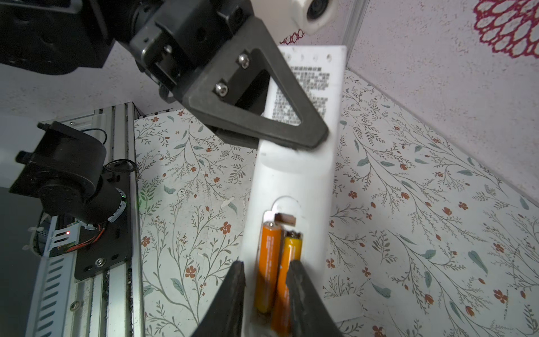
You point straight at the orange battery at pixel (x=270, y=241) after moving 3 millimetres to the right and 10 millimetres up.
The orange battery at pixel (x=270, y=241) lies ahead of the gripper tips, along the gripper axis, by 8 millimetres.
